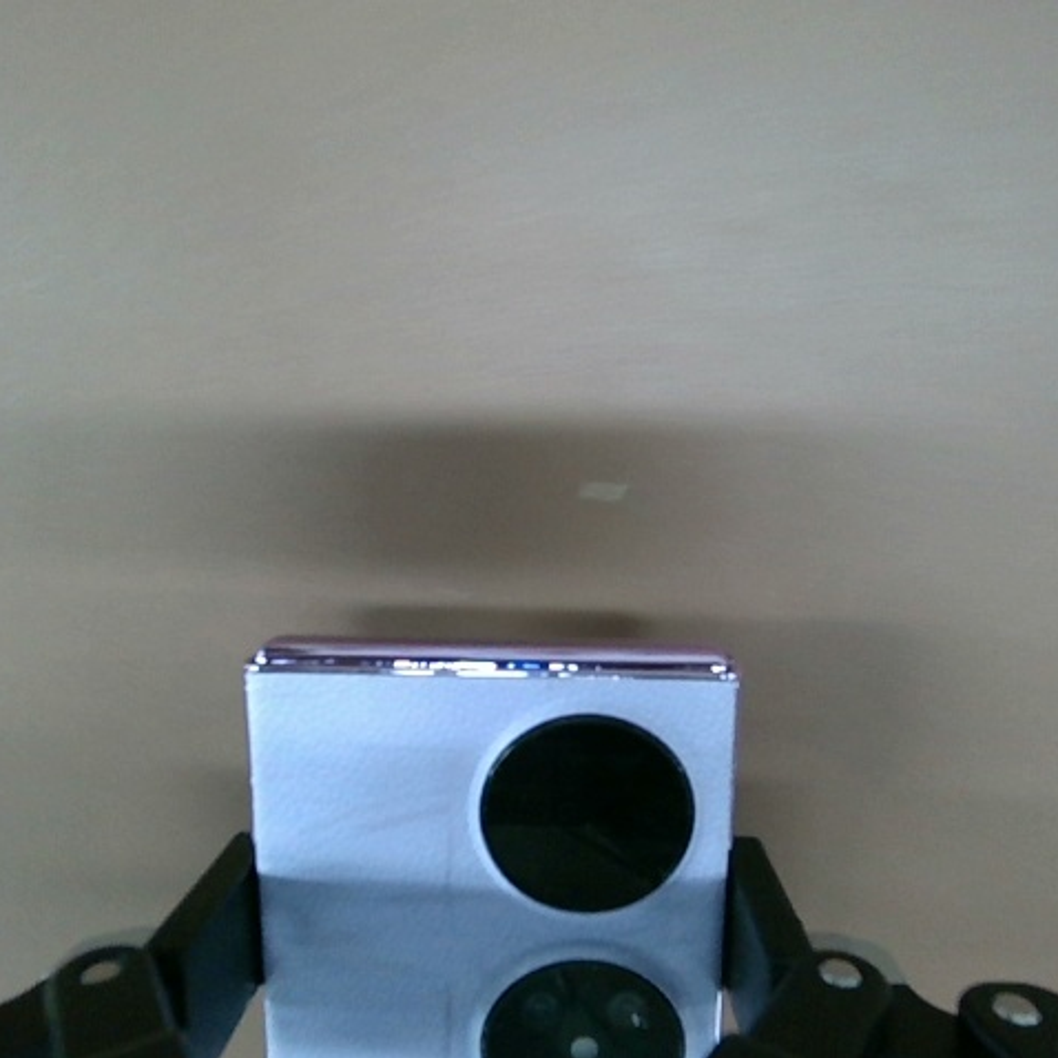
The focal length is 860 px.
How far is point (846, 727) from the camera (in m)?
0.18
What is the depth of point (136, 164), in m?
0.17
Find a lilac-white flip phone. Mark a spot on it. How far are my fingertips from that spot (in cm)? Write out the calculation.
Where the fingertips would meet: pixel (497, 865), depth: about 16.4 cm
Lilac-white flip phone: pixel (496, 864), depth: about 12.9 cm
Ahead = object depth - fingertip depth = 12.9 - 16.4 = -3.5 cm
Right of the fingertips: about 0.2 cm
Down from the fingertips: about -1.3 cm
Total distance = sqrt(ahead^2 + right^2 + down^2) = sqrt((-3.5)^2 + 0.2^2 + (-1.3)^2) = 3.7 cm
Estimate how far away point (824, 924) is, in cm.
19.3
